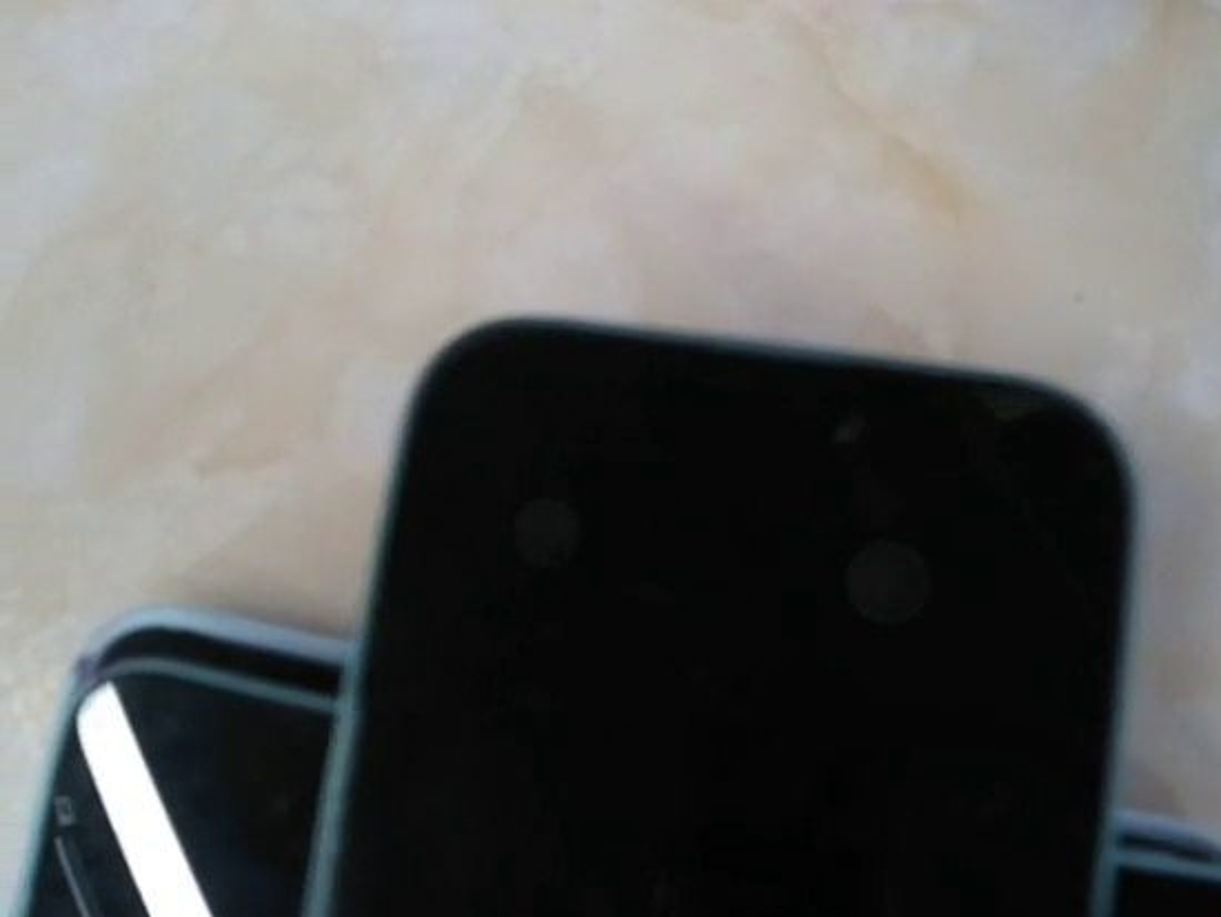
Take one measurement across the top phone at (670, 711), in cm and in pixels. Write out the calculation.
Actual span ≈ 6.9 cm
Edges: (356, 688), (1116, 744)
Span in pixels = sqrt((1116 - 356)^2 + (744 - 688)^2) = 762 px
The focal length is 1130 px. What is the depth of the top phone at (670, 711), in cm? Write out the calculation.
Depth = focal length * actual span / span in pixels = 1130 * 6.9 / 762 = 10.2 cm
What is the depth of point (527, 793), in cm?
9.9
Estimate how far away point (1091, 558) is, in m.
0.10
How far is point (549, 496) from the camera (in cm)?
10.4
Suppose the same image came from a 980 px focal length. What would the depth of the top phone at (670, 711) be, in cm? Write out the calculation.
Depth = focal length * actual span / span in pixels = 980 * 6.9 / 762 = 8.9 cm
